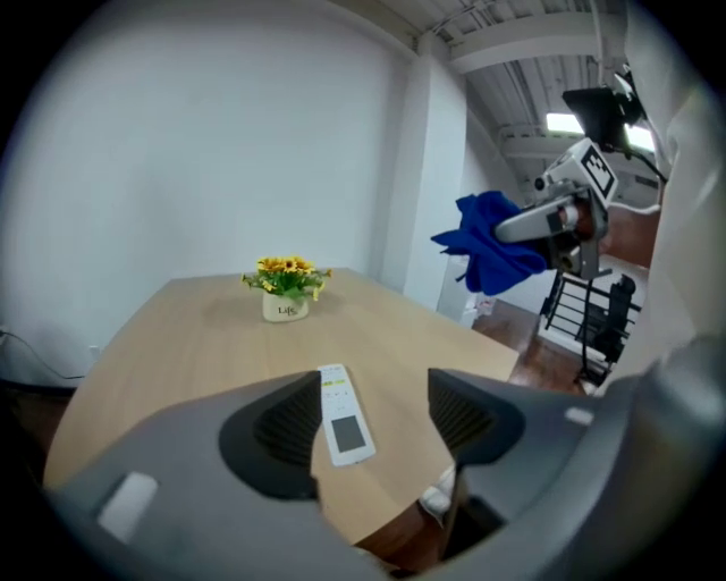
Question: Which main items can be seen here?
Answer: A wooden table, a pot of yellow flowers, a white remote control, a blue cloth and robotic grippers are in view.

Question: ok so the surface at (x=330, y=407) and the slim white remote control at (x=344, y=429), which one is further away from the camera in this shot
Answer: I'd go with the surface at (x=330, y=407).

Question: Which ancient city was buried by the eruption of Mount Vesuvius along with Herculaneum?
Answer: Pompeii

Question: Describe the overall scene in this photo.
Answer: A light wooden table stands near a plain white wall, with a pot of yellow flowers and a white remote control on it. The dark jaws of a gripper frame the bottom of the view, while another robotic gripper on the right holds up a blue cloth. Behind it, the room opens up to a high ceiling with beams and bright lights.

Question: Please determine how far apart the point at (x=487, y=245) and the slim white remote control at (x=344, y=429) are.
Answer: Close to 26.2 cm.

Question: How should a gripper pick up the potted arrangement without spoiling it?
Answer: Grip it gently around the pot rather than by the petals or leaves, and keep it upright.

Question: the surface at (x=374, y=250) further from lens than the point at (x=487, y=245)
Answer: Yes.

